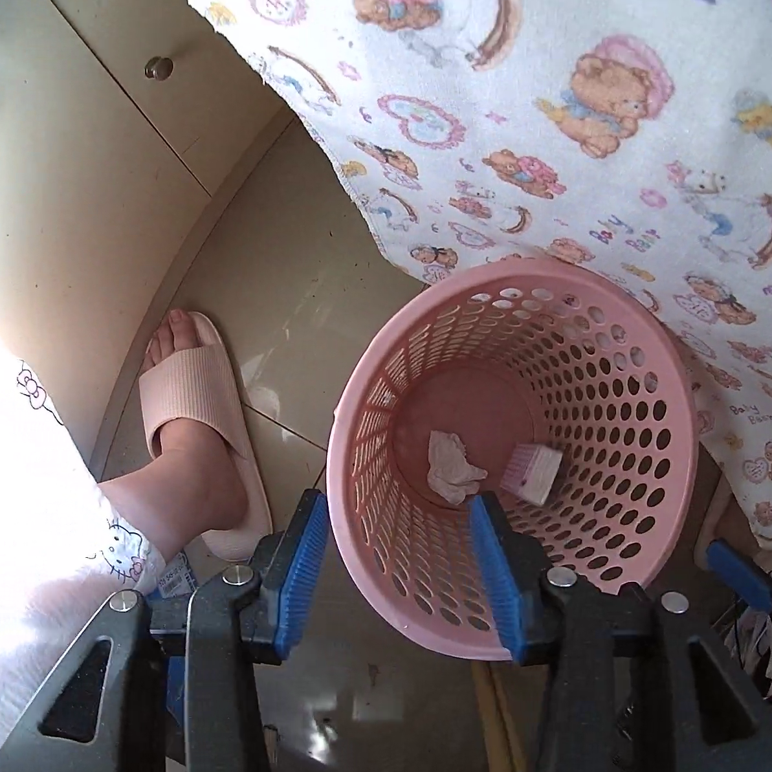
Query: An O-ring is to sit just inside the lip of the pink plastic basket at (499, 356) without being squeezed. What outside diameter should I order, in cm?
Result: 22.2
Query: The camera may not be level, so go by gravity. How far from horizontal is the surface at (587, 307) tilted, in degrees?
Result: 81
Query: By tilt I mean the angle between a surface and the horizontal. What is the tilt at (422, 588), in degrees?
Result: 83
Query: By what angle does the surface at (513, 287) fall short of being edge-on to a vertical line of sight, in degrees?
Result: 10
